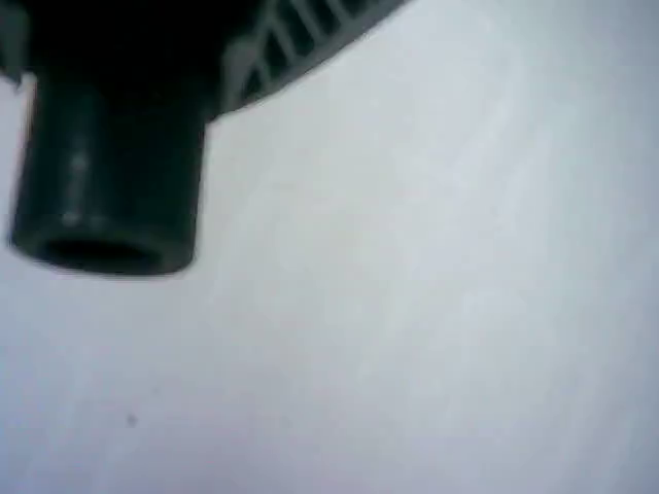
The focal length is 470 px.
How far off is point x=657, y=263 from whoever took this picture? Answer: The camera is 10.4 inches from point x=657, y=263.
